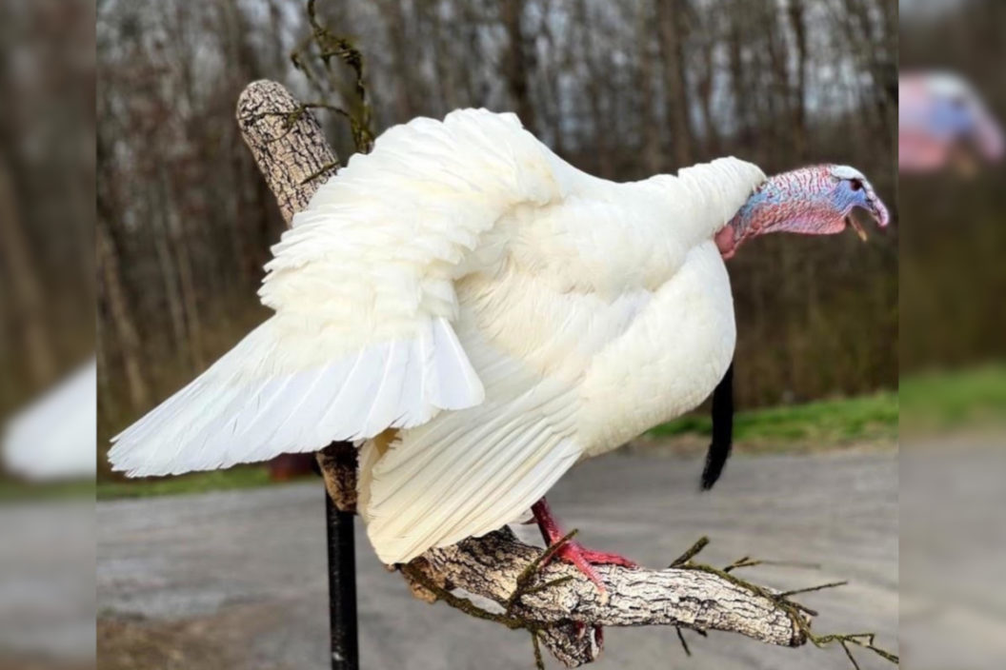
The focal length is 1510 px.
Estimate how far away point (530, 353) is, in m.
1.986
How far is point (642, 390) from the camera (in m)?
1.975
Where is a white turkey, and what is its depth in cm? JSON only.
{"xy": [484, 321], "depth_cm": 198.8}
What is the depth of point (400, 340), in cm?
182.9
